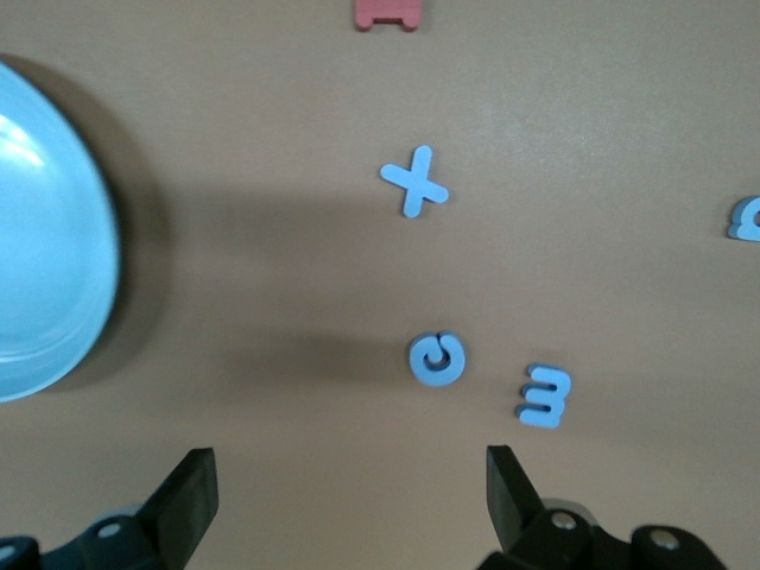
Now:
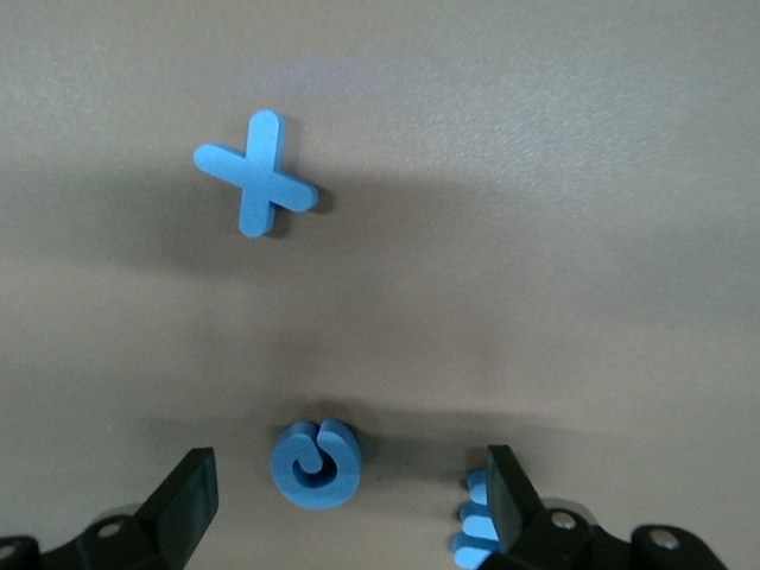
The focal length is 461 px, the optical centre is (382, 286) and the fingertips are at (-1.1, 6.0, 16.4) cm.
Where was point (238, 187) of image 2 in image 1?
[405, 188]
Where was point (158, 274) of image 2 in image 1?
[351, 240]
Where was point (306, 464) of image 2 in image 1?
[432, 356]
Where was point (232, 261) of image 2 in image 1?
[396, 232]
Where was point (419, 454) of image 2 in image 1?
[500, 353]
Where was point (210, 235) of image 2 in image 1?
[386, 216]
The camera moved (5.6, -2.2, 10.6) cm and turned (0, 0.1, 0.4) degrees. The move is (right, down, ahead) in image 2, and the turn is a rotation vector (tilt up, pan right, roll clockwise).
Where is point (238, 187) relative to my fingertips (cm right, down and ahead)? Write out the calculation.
Same point in image 1: (405, 188)
Lens distortion: small
Without the rotation = (405, 188) rotated by (0, -0.1, -0.4) degrees = (404, 188)
Shift in x = 404 - 238 = 166 px
Pixels from centre = 404 - 382 = 22 px
Depth = (focal length · move right - pixels from centre · move ahead) / shift = (461 · 5.6 - 22 · 10.6) / 166 = (2581.6 - 233.2) / 166 = 2348.4 / 166 = 14.1 cm
Right of the camera = (x - centre x) · depth / focal length = (238 - 382) · 14.1 / 461 = -4.4 cm
Down from the camera = (y - centre y) · depth / focal length = (187 - 286) · 14.1 / 461 = -3.0 cm
Offset = (right, down, depth) - fingertips = (-4.4, -3.0, 14.1) - (-1.1, 6.0, 16.4) = (-3.3, -9.0, -2.3) cm
Would the fingertips close on that exact spot? no
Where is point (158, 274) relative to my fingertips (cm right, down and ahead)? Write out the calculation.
Same point in image 1: (351, 240)
Lens distortion: small
Without the rotation = (351, 240) rotated by (0, -0.1, -0.4) degrees = (350, 240)
Shift in x = 350 - 158 = 192 px
Pixels from centre = 350 - 382 = -32 px
Depth = (focal length · move right - pixels from centre · move ahead) / shift = (461 · 5.6 - (-32) · 10.6) / 192 = (2581.6 - (-339.2)) / 192 = 2920.8 / 192 = 15.2 cm
Right of the camera = (x - centre x) · depth / focal length = (158 - 382) · 15.2 / 461 = -7.4 cm
Down from the camera = (y - centre y) · depth / focal length = (274 - 286) · 15.2 / 461 = -0.4 cm
Offset = (right, down, depth) - fingertips = (-7.4, -0.4, 15.2) - (-1.1, 6.0, 16.4) = (-6.3, -6.4, -1.2) cm
Would the fingertips close on that exact spot? no
